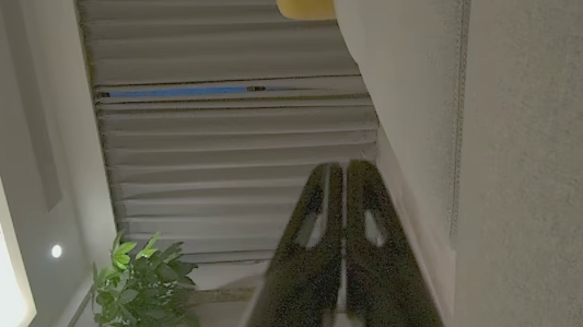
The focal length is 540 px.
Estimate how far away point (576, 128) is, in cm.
22.3
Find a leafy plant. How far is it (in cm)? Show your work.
Pixel: (141, 292)
Endpoints: (95, 311), (190, 296)
Size in pixels = sqrt((190 - 95)**2 + (311 - 296)**2) = 96 px
True size ~ 59.0 cm
Distance from the camera = focal length * true size / size in pixels = 540 * 59.0 / 96 = 331.9 cm
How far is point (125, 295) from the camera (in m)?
3.407
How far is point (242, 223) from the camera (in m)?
4.278
